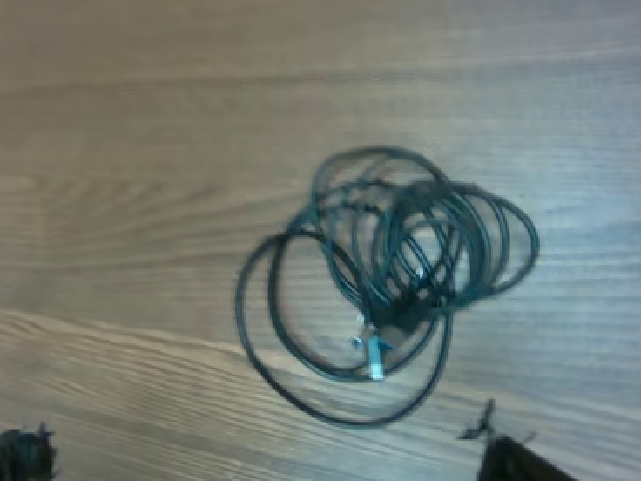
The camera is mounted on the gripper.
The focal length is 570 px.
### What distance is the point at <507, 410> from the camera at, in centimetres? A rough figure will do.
about 36 cm

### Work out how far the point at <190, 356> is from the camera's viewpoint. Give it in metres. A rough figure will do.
about 0.43 m

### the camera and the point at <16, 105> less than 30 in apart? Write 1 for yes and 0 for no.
1

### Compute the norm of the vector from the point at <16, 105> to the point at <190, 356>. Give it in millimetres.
about 301 mm

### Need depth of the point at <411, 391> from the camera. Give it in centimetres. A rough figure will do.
about 38 cm

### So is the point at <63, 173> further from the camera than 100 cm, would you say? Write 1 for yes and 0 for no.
0

